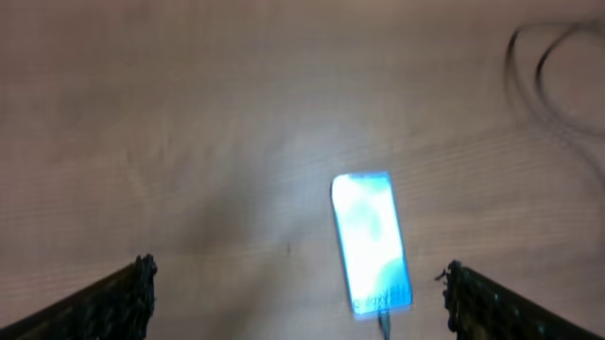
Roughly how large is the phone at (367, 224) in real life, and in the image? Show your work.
Actual span ≈ 16.4 cm
Edge pixels: (358, 173), (383, 310)
Span in the image = √((383 - 358)² + (310 - 173)²) = 139 px
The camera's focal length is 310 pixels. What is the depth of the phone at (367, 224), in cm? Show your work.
Depth = focal length × actual span / span in the image = 310 × 16.4 / 139 = 36.6 cm
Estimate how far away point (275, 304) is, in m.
0.351
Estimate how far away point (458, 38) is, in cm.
43.9
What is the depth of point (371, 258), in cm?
36.6
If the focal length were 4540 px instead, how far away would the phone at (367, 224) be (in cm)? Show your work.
Depth = focal length × actual span / span in the image = 4540 × 16.4 / 139 = 535.7 cm
